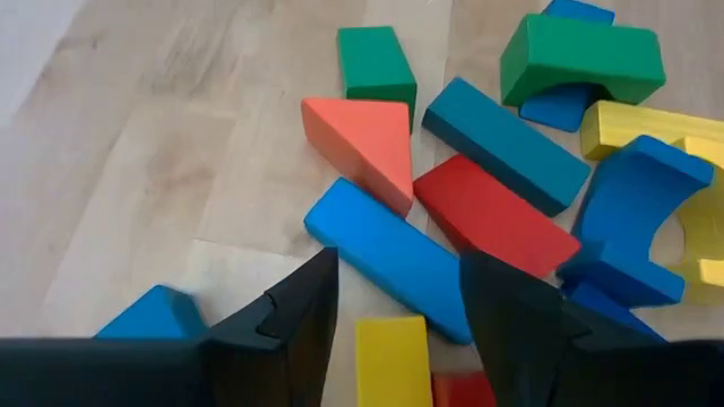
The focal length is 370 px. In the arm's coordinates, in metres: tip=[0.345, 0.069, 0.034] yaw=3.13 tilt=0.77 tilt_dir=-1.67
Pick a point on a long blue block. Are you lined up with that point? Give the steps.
Long blue block: pixel (389, 259)
Spot straight below the gripper: (388, 287)
Error right in the picture ≈ 0.001 m
Error up in the picture ≈ 0.010 m
Picture right, in the arm's axes = (cos(yaw), sin(yaw)) = (cos(3.13), sin(3.13)) = (-1.000, 0.012)
Picture up, in the arm's axes = (-sin(yaw), cos(yaw)) = (-0.012, -1.000)
Move = error right × picture right + error up × picture up = 0.001 × (-1.000, 0.012) + 0.010 × (-0.012, -1.000) = (-0.001, -0.010) m
Goal = tip + move = (0.345, 0.069) + (-0.001, -0.010) = (0.344, 0.059) m
Distance to move = √((-0.001)² + (-0.010)²) = 0.010 m
Lined up (within 0.02 m)? 0.010 < 0.02, so yes
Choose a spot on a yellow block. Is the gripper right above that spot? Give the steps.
Yellow block: pixel (394, 361)
Spot straight below the gripper: (388, 287)
Error right in the picture ≈ 0.001 m
Error up in the picture ≈ -0.025 m
Picture right, in the arm's axes = (cos(yaw), sin(yaw)) = (cos(3.13), sin(3.13)) = (-1.000, 0.012)
Picture up, in the arm's axes = (-sin(yaw), cos(yaw)) = (-0.012, -1.000)
Move = error right × picture right + error up × picture up = 0.001 × (-1.000, 0.012) + (-0.025) × (-0.012, -1.000) = (-0.001, 0.025) m
Goal = tip + move = (0.345, 0.069) + (-0.001, 0.025) = (0.344, 0.094) m
Distance to move = √((-0.001)² + 0.025²) = 0.025 m
Lined up (within 0.02 m)? 0.025 ≥ 0.02, so no
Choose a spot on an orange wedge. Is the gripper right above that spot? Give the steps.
Orange wedge: pixel (362, 133)
Spot straight below the gripper: (388, 287)
Error right in the picture ≈ -0.011 m
Error up in the picture ≈ 0.053 m
Picture right, in the arm's axes = (cos(yaw), sin(yaw)) = (cos(3.13), sin(3.13)) = (-1.000, 0.012)
Picture up, in the arm's axes = (-sin(yaw), cos(yaw)) = (-0.012, -1.000)
Move = error right × picture right + error up × picture up = -0.011 × (-1.000, 0.012) + 0.053 × (-0.012, -1.000) = (0.010, -0.053) m
Goal = tip + move = (0.345, 0.069) + (0.010, -0.053) = (0.355, 0.016) m
Distance to move = √(0.010² + (-0.053)²) = 0.054 m
Lined up (within 0.02 m)? 0.054 ≥ 0.02, so no
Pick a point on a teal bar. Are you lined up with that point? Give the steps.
Teal bar: pixel (506, 143)
Spot straight below the gripper: (388, 287)
Error right in the picture ≈ 0.052 m
Error up in the picture ≈ 0.062 m
Picture right, in the arm's axes = (cos(yaw), sin(yaw)) = (cos(3.13), sin(3.13)) = (-1.000, 0.012)
Picture up, in the arm's axes = (-sin(yaw), cos(yaw)) = (-0.012, -1.000)
Move = error right × picture right + error up × picture up = 0.052 × (-1.000, 0.012) + 0.062 × (-0.012, -1.000) = (-0.053, -0.061) m
Goal = tip + move = (0.345, 0.069) + (-0.053, -0.061) = (0.292, 0.008) m
Distance to move = √((-0.053)² + (-0.061)²) = 0.081 m
Lined up (within 0.02 m)? 0.081 ≥ 0.02, so no
